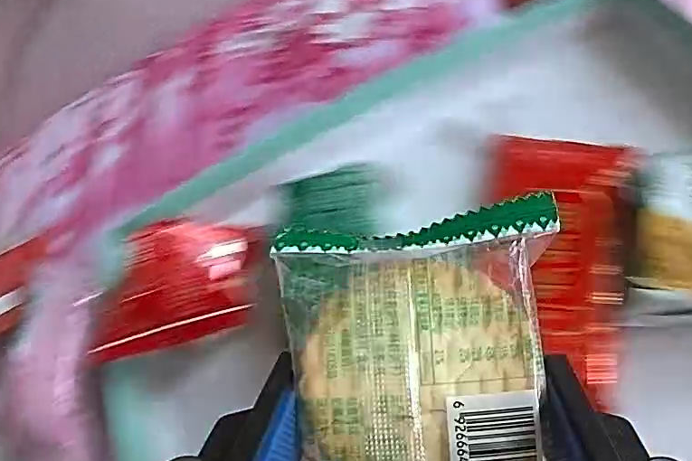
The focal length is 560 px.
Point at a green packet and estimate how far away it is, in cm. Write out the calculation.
Pixel: (414, 342)
Opposite edges: (296, 373), (542, 367)
Size in the image = √((542 − 296)² + (373 − 367)²) = 246 px
Real size ≈ 4.9 cm
Depth = focal length × real size ÷ size in the image = 560 × 4.9 ÷ 246 = 11.2 cm
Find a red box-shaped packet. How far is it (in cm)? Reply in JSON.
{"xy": [183, 289], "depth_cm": 19.0}
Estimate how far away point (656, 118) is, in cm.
23.0
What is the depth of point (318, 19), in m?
0.34
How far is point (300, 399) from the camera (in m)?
0.10
